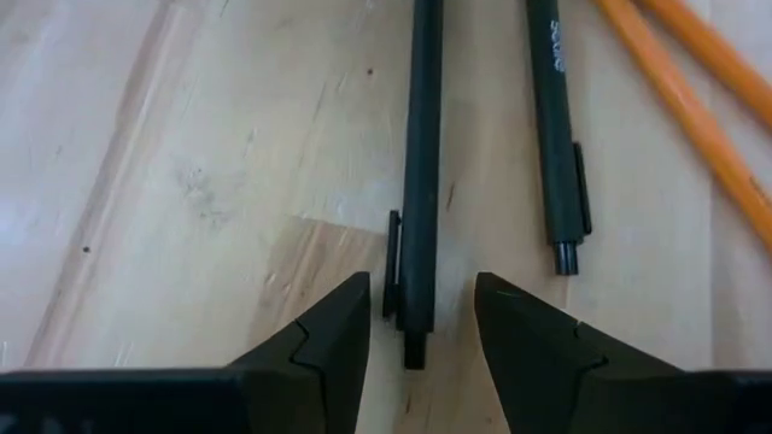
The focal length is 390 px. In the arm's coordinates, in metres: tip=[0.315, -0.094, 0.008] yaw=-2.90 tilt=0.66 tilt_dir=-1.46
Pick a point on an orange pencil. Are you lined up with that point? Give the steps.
Orange pencil: at (708, 138)
Spot straight below the gripper: (425, 289)
Error right in the image ≈ 0.092 m
Error up in the image ≈ 0.047 m
Image right, in the arm's axes = (cos(yaw), sin(yaw)) = (cos(-2.90), sin(-2.90)) = (-0.971, -0.239)
Image up, in the arm's axes = (-sin(yaw), cos(yaw)) = (0.239, -0.971)
Move = error right · image right + error up · image up = 0.092 · (-0.971, -0.239) + 0.047 · (0.239, -0.971) = (-0.078, -0.068) m
Goal = tip + move = (0.315, -0.094) + (-0.078, -0.068) = (0.237, -0.162) m
Length of the move = √((-0.078)² + (-0.068)²) = 0.103 m
Lined up (within 0.02 m)? 0.103 ≥ 0.02, so no
